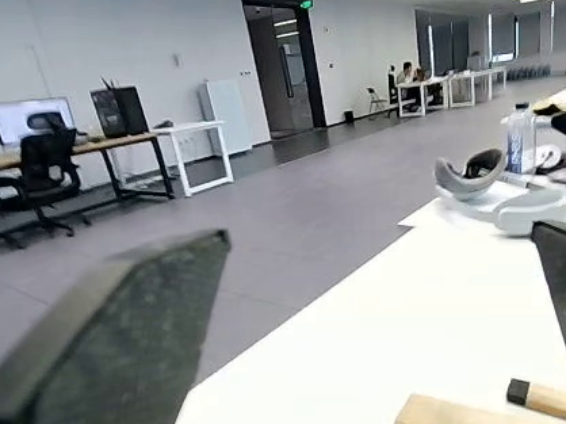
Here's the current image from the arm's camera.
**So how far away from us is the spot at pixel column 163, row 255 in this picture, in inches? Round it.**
3 inches.

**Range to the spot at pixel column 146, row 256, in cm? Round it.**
7 centimeters.

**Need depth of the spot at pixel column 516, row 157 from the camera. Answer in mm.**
873 millimeters.

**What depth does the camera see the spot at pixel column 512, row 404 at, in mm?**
344 millimeters.

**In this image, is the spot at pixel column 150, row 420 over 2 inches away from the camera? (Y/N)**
Y.

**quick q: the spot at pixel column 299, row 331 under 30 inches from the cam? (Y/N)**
Y.

